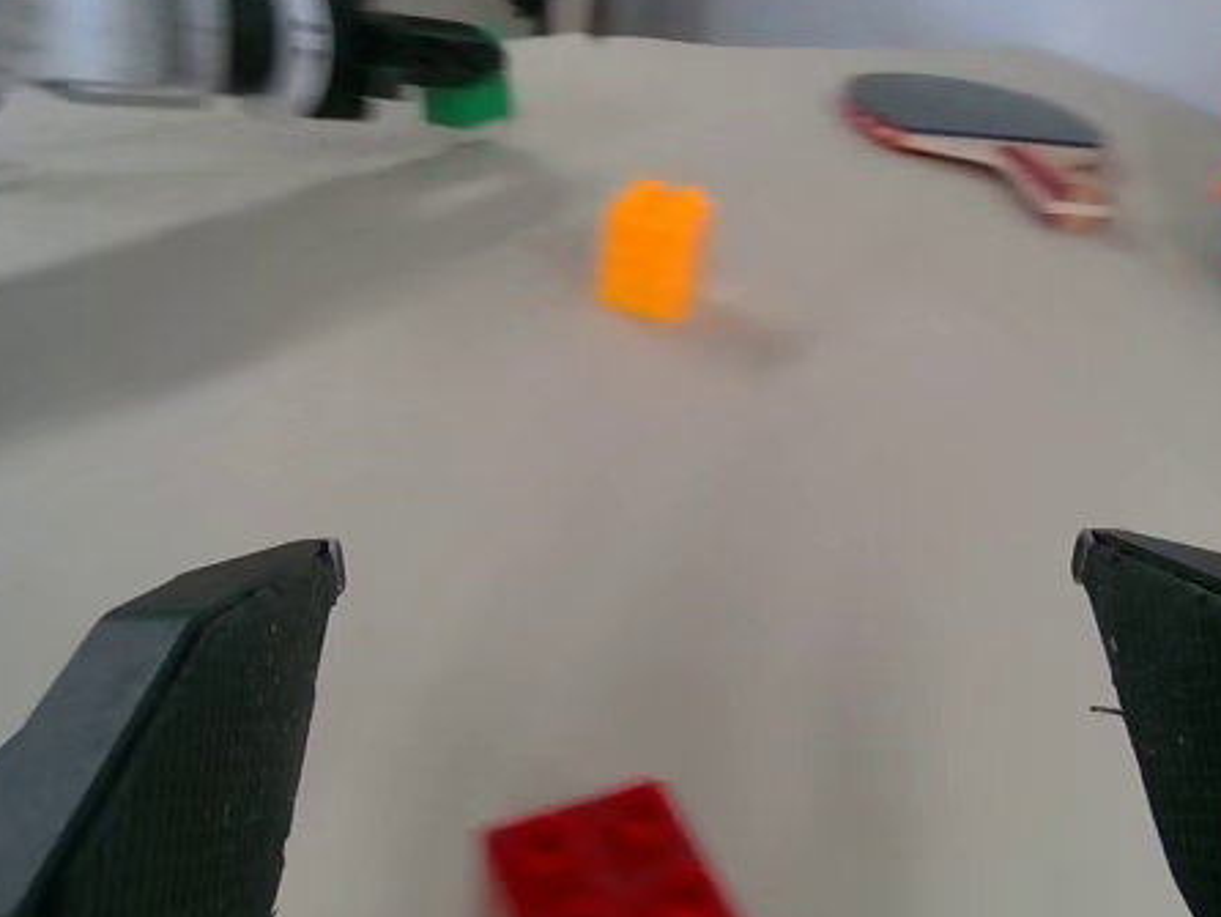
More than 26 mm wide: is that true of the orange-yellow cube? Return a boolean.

true

